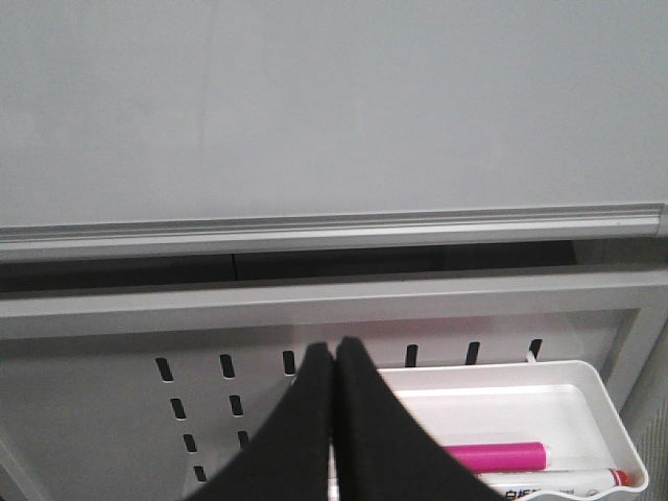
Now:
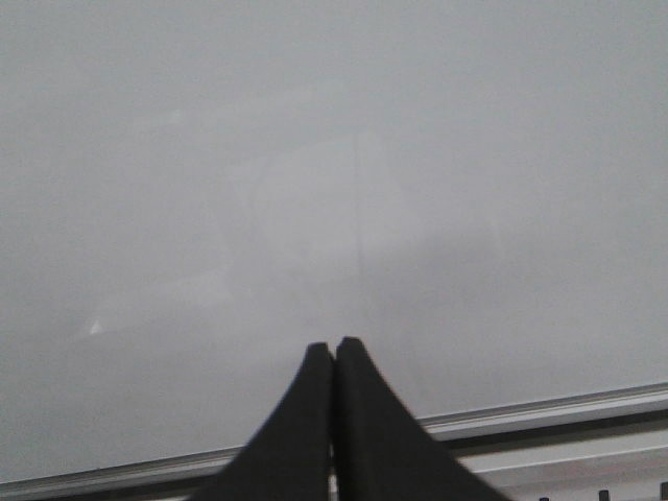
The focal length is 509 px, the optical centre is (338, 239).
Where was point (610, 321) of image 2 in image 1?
[460, 137]
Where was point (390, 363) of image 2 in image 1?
[202, 141]
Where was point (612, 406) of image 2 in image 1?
[441, 231]
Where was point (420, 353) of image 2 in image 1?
[241, 133]
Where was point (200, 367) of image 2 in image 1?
out of view
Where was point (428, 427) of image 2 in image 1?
[236, 234]
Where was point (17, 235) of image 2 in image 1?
out of view
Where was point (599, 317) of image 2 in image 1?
[450, 129]
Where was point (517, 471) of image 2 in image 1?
[327, 305]
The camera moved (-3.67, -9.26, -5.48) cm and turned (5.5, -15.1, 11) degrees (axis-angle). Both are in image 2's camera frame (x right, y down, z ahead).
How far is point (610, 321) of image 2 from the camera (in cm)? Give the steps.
Same point in image 1: (460, 137)
Lens distortion: small
Without the rotation = (460, 137) rotated by (-5.5, 15.1, -11) degrees = (591, 143)
Shift in y = 143 - 321 = -178 px
Pixels from centre = 143 - 239 = -96 px
Depth = (focal length * move down - pixels from centre * move ahead) / shift = (509 * (-9.26) - (-96) * (-5.48)) / (-178) = (-4713.34 - 526.08) / (-178) = -5239.42 / (-178) = 29.4 cm
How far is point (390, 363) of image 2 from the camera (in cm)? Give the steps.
Same point in image 1: (202, 141)
Lens distortion: small
Without the rotation = (202, 141) rotated by (-5.5, 15.1, -11) degrees = (329, 207)
Shift in y = 207 - 363 = -156 px
Pixels from centre = 207 - 239 = -32 px
Depth = (focal length * move down - pixels from centre * move ahead) / shift = (509 * (-9.26) - (-32) * (-5.48)) / (-156) = (-4713.34 - 175.36) / (-156) = -4888.7 / (-156) = 31.3 cm
